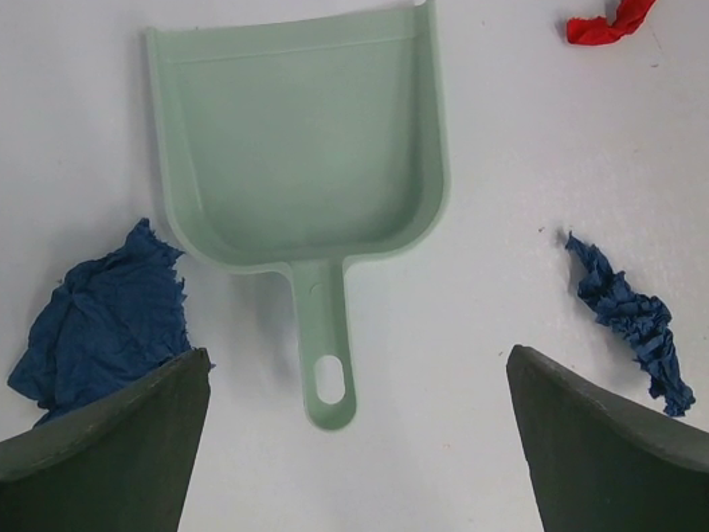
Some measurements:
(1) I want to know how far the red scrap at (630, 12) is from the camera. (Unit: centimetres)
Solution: 26.2
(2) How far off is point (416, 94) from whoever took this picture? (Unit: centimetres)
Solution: 27.3
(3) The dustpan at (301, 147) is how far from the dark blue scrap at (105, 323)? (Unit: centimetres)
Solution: 13.3
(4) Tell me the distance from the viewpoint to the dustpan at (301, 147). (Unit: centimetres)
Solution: 27.5
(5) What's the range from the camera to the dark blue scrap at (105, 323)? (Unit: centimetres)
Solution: 26.3
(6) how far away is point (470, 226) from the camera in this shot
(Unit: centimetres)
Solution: 27.9
